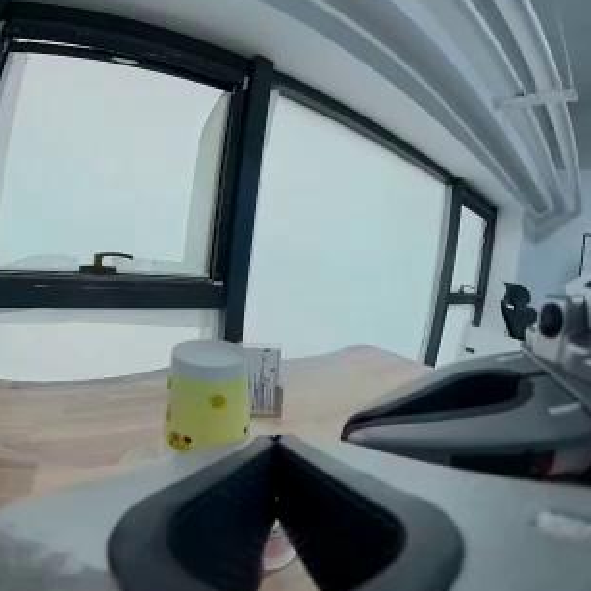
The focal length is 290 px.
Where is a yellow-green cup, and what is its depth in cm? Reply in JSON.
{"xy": [208, 378], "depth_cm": 17.8}
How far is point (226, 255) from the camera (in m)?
1.012
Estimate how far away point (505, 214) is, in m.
2.152
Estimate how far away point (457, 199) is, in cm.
181.4
